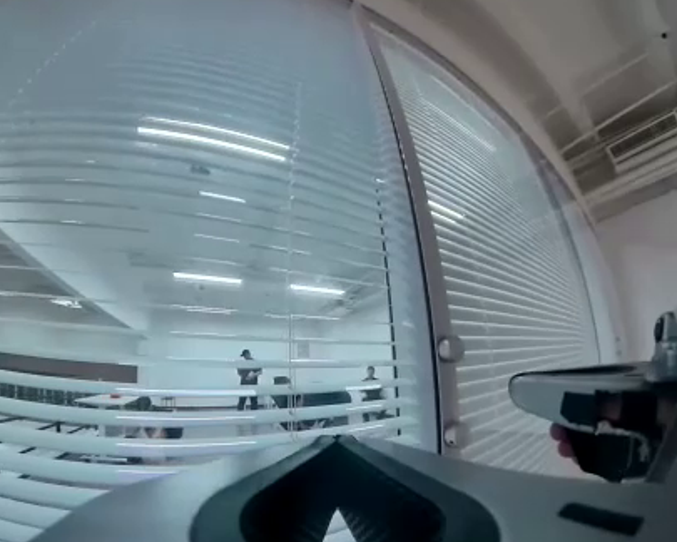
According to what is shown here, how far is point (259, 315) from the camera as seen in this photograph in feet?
0.663

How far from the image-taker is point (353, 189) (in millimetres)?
310

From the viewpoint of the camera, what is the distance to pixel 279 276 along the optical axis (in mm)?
223

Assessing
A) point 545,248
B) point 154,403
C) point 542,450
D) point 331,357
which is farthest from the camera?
point 545,248

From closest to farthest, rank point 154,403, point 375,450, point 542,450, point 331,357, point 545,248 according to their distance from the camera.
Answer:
point 375,450 → point 154,403 → point 331,357 → point 542,450 → point 545,248

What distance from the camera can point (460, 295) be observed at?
1.105 ft

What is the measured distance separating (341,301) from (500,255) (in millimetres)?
385

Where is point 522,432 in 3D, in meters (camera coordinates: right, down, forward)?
(0.315, 0.257, 0.312)

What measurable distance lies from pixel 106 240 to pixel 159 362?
0.357ft

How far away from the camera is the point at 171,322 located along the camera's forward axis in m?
0.169

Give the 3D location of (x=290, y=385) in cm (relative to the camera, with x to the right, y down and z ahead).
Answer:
(-4.1, 9.4, 19.2)

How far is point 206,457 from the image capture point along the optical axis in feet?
0.456

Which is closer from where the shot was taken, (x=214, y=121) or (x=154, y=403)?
(x=154, y=403)

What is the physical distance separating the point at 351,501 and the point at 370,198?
0.306 m

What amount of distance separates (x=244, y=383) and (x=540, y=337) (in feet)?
1.891

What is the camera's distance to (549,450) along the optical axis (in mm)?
336

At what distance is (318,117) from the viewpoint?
0.333m

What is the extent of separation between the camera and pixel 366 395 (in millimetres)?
218

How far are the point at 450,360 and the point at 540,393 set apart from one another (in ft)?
0.508

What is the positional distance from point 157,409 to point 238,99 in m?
0.340

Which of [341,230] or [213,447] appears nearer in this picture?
[213,447]

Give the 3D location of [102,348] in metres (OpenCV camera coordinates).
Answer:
(-0.169, 0.048, 0.135)
